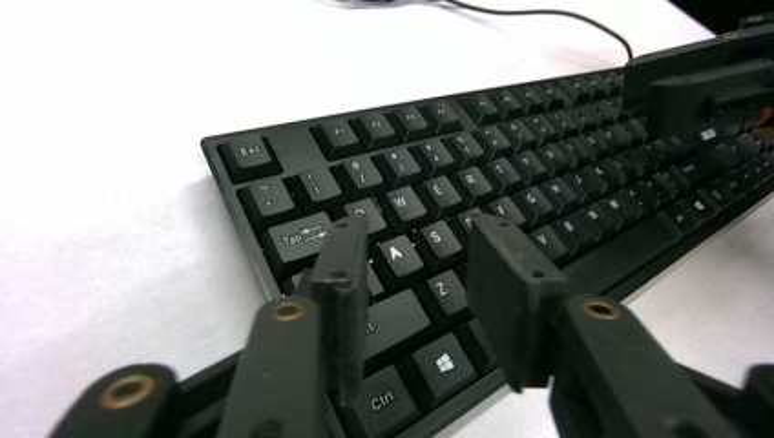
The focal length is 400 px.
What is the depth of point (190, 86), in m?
0.19
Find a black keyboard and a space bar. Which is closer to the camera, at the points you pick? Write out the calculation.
Black keyboard: pixel (533, 154), depth ≈ 20.0 cm
Space bar: pixel (601, 269), depth ≈ 17.1 cm
Depths: 17.1 < 20.0
Answer: space bar
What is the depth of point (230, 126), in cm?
18.1
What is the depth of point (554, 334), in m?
0.07
